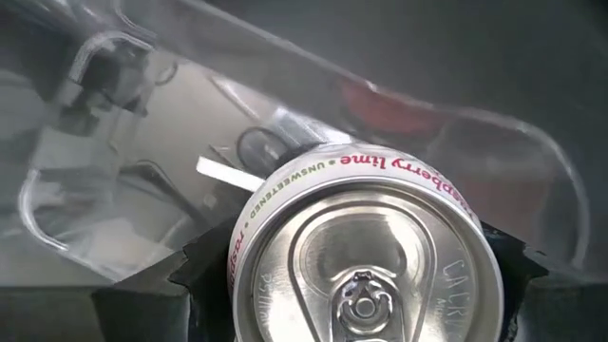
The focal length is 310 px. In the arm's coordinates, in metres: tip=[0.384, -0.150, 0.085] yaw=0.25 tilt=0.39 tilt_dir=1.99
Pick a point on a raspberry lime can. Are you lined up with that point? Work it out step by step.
Raspberry lime can: at (366, 256)
Spot straight below the gripper: (338, 224)
Gap right in the image ≈ 0.005 m
Gap up in the image ≈ -0.001 m
Image right, in the arm's axes = (cos(yaw), sin(yaw)) = (cos(0.25), sin(0.25)) = (0.969, 0.247)
Image up, in the arm's axes = (-sin(yaw), cos(yaw)) = (-0.247, 0.969)
Move = gap right × image right + gap up × image up = 0.005 × (0.969, 0.247) + (-0.001) × (-0.247, 0.969) = (0.005, 0.000) m
Target = tip + move = (0.384, -0.150) + (0.005, 0.000) = (0.389, -0.150) m
Distance to move = √(0.005² + 0.000²) = 0.005 m
Lined up (within 0.02 m)? 0.005 < 0.02, so yes
